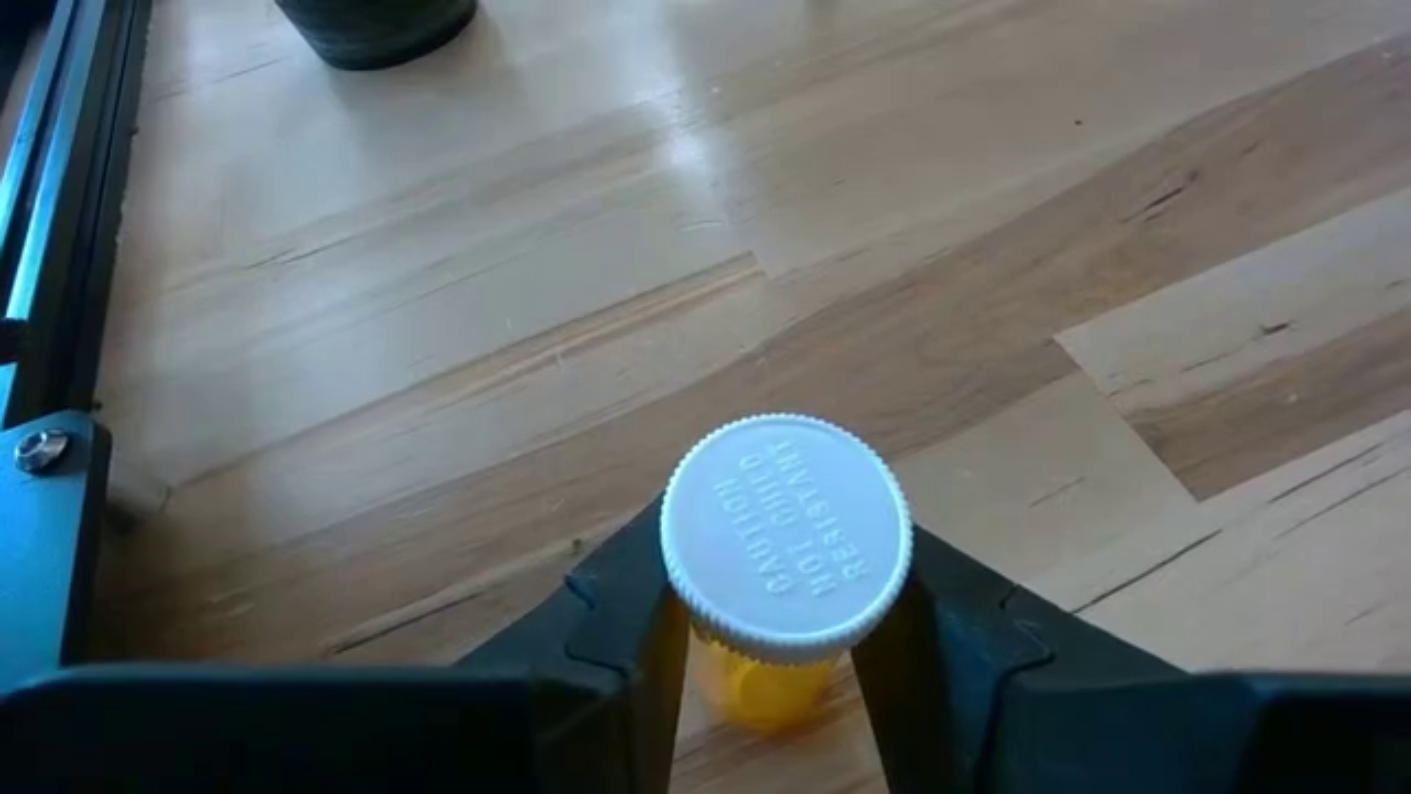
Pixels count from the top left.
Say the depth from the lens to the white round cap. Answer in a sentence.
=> The distance from the camera to the white round cap comes out to 77 mm.
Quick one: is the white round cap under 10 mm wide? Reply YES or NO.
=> NO
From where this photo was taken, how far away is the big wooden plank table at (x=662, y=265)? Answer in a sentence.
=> Seen from the camera, the big wooden plank table lies at a depth of 208 mm.
